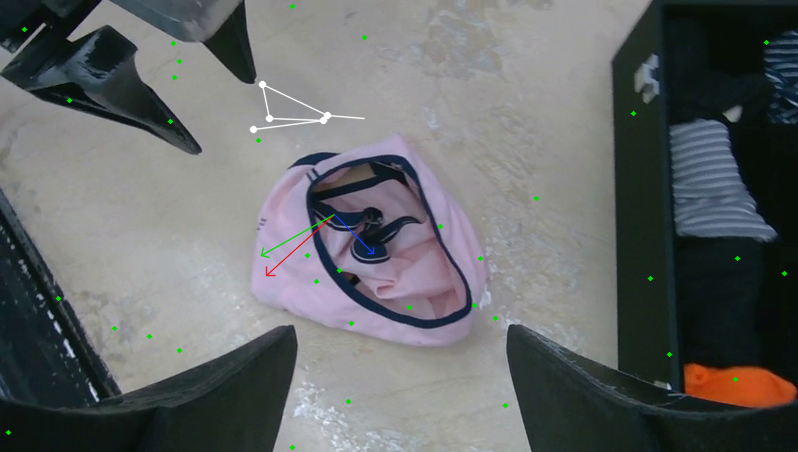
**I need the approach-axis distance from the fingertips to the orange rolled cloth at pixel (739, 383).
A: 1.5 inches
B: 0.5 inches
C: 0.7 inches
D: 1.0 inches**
A

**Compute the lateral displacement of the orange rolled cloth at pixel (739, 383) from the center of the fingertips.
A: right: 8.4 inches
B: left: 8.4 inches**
A

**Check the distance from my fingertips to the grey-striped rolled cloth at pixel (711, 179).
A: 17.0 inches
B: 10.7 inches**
B

